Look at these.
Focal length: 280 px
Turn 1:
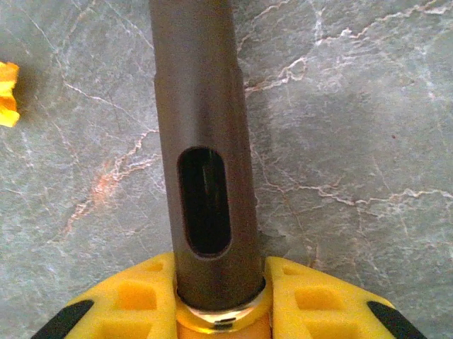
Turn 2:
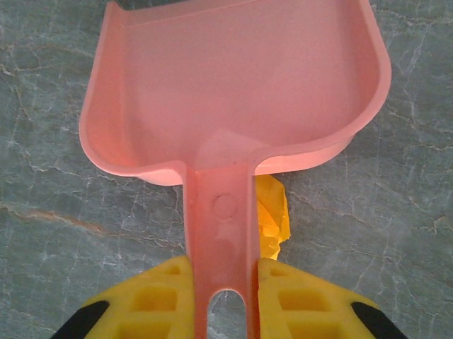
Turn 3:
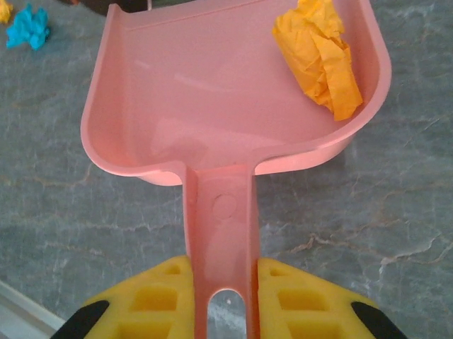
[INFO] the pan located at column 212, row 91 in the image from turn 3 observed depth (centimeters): 15
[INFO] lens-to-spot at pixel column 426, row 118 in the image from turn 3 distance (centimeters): 19
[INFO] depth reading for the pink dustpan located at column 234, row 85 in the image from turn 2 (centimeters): 15
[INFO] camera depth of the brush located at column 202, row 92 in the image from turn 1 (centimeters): 6
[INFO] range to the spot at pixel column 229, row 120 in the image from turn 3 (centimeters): 15
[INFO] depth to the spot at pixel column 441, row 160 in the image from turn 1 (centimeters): 8
